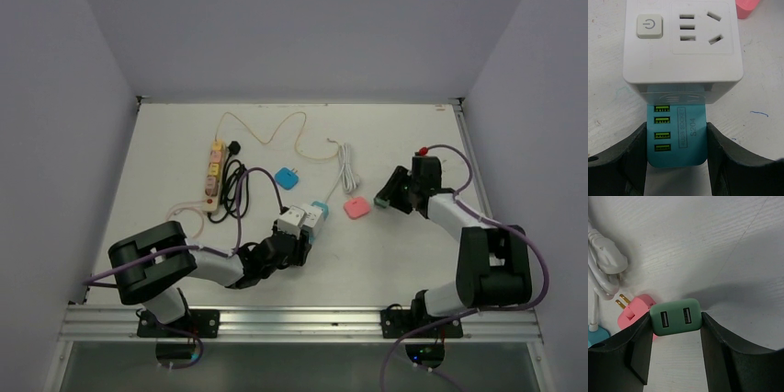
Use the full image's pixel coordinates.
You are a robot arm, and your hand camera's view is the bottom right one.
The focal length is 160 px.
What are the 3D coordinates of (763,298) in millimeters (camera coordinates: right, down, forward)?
(72, 4, 151)

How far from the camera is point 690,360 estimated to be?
0.21m

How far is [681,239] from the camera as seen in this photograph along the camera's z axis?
0.538 ft

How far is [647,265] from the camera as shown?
0.19 m

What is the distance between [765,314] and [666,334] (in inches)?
3.72

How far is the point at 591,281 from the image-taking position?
17.5 centimetres

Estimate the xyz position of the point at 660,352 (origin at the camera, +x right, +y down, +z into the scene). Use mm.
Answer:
(-36, 82, 222)

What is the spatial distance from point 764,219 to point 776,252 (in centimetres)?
2.9

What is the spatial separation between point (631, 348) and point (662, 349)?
0.496 ft

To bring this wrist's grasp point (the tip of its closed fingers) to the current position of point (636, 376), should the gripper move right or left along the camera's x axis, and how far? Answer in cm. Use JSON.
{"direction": "left", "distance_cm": 1.9}

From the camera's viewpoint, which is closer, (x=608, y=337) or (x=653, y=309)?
(x=653, y=309)

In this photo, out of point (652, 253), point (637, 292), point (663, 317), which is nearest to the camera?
point (663, 317)

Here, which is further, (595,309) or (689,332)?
(595,309)

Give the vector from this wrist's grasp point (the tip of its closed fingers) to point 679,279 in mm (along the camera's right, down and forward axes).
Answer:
(1, -36, 29)

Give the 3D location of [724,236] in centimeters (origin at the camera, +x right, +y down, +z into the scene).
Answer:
(3.5, -5.2, 14.7)

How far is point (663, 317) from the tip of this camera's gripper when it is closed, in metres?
0.02

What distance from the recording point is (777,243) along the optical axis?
13.4cm

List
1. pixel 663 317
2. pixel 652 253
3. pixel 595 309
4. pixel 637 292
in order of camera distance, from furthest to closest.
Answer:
pixel 595 309 → pixel 637 292 → pixel 652 253 → pixel 663 317

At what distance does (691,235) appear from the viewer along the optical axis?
0.16 metres

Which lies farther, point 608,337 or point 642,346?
point 608,337

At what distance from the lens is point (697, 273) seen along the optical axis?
0.17 meters

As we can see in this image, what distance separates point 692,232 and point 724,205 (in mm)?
36

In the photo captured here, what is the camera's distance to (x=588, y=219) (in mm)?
182

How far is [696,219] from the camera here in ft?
0.50

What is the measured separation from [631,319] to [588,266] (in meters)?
0.08

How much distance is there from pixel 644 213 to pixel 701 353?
0.568 ft

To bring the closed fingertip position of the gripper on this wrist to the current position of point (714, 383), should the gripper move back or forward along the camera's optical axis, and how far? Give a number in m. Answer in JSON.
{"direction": "back", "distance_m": 0.058}
